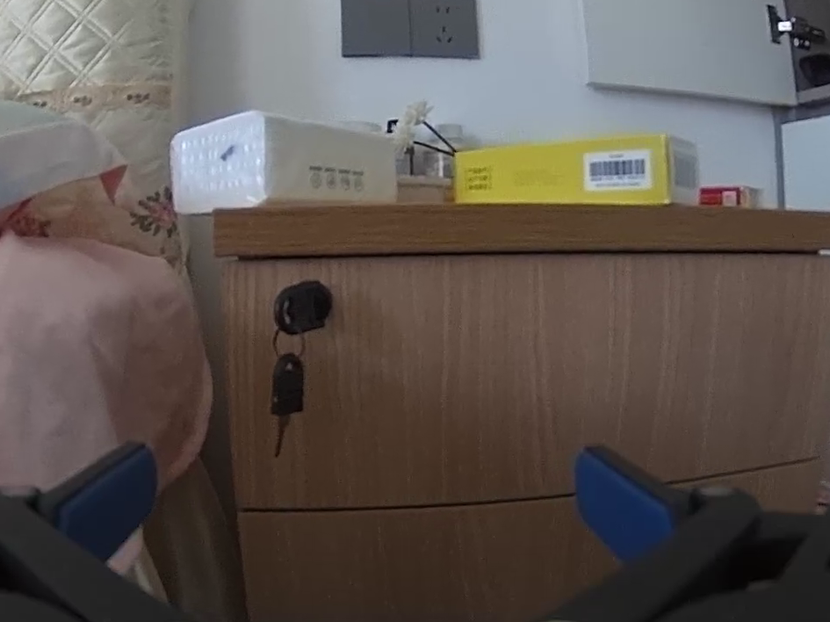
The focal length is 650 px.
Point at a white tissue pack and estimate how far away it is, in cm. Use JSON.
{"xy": [282, 162], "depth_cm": 37.6}
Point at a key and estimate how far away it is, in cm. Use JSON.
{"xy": [291, 382], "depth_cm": 32.1}
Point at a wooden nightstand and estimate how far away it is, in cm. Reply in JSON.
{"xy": [528, 373], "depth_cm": 35.6}
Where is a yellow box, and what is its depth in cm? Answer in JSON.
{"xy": [563, 169], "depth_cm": 38.6}
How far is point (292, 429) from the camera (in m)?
0.354
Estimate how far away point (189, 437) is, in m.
0.481
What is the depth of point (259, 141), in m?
0.367
